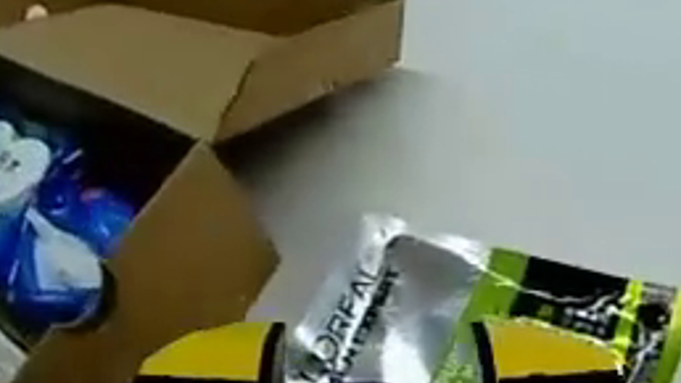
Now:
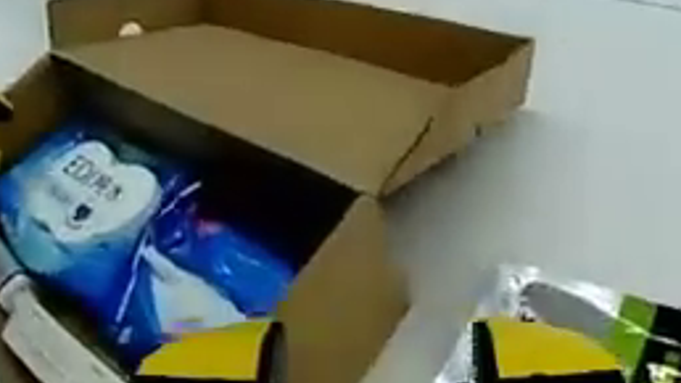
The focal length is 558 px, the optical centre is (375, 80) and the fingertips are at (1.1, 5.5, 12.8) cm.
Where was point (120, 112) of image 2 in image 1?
[21, 90]
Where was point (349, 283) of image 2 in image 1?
[192, 231]
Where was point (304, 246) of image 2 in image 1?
[147, 195]
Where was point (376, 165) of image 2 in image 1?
[221, 117]
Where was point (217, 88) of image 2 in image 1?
[100, 58]
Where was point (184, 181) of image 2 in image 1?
[69, 149]
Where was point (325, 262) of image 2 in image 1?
[163, 208]
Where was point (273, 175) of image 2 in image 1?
[143, 138]
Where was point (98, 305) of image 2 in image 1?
out of view
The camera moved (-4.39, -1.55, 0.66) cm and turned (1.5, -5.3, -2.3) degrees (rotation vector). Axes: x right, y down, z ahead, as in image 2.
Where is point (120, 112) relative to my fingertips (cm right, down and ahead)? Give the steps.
Match in image 1: (21, 90)
Lens distortion: too large to triangulate
Depth by eye ≈ 32.5 cm
Right of the camera ≈ -16.1 cm
Down from the camera ≈ 2.0 cm
From the fingertips = (right, down, depth) - fingertips = (-16.1, 2.0, 32.5) - (1.1, 5.5, 12.8) = (-17.2, -3.5, 19.7) cm
Between the fingers? no
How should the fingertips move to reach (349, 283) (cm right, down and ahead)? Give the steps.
Match in image 1: (192, 231)
Lens distortion: too large to triangulate
Depth by eye ≈ 19.9 cm
Right of the camera ≈ -1.0 cm
Down from the camera ≈ 7.6 cm
From the fingertips = (right, down, depth) - fingertips = (-1.0, 7.6, 19.9) - (1.1, 5.5, 12.8) = (-2.1, 2.1, 7.1) cm
Between the fingers? no
